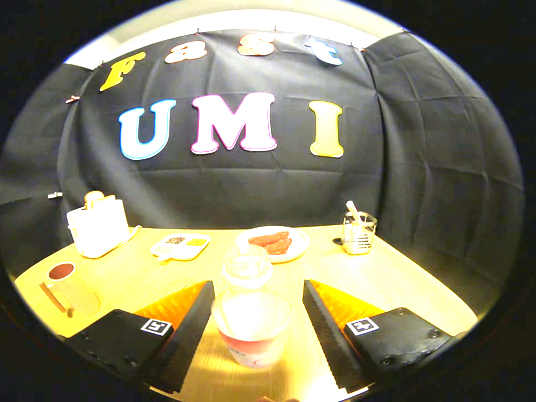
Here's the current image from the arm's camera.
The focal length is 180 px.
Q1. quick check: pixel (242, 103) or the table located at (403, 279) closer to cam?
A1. the table located at (403, 279)

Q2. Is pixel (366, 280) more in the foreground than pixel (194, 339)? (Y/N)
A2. N

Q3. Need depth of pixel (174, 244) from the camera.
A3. about 0.478 m

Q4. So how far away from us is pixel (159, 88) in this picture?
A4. about 0.603 m

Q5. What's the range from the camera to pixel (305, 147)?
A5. about 0.724 m

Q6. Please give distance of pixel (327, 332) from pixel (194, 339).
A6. about 0.076 m

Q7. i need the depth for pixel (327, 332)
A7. about 0.069 m

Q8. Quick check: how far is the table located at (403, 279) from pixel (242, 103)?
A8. about 0.859 m

